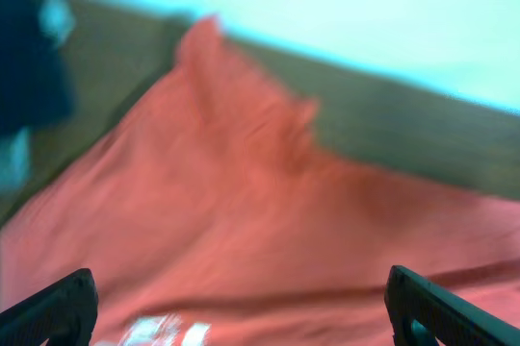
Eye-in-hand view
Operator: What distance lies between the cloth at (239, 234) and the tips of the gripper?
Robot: ~22.6 cm
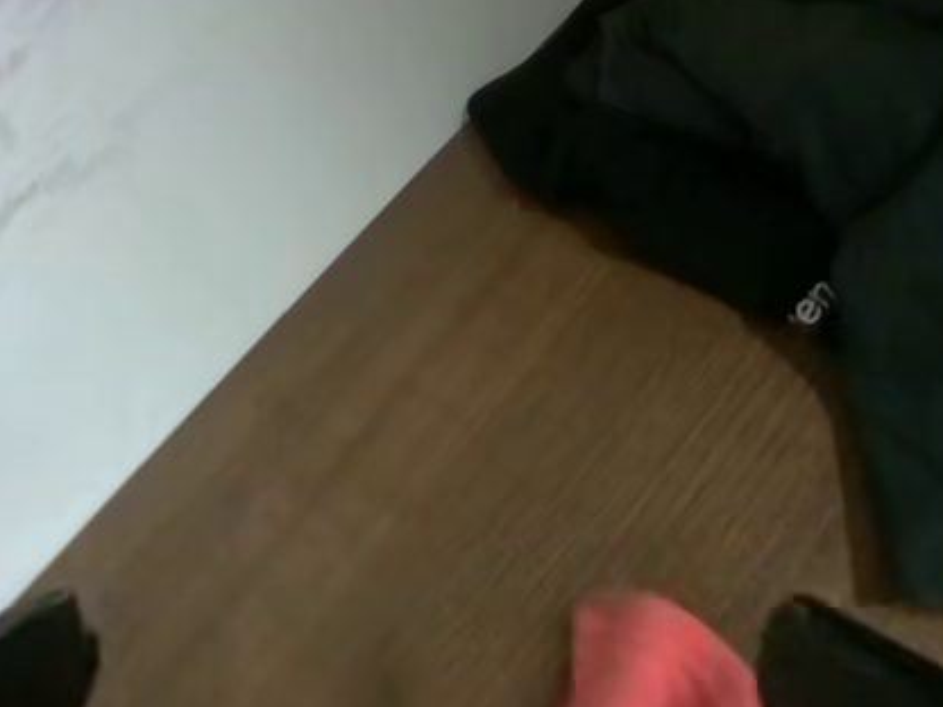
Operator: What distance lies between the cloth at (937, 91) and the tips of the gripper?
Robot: ~26.5 cm
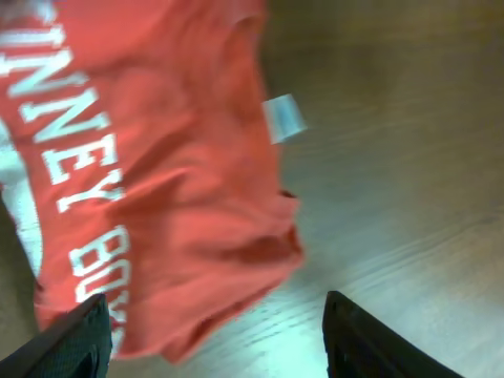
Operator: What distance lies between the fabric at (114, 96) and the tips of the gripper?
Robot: ~15.9 cm
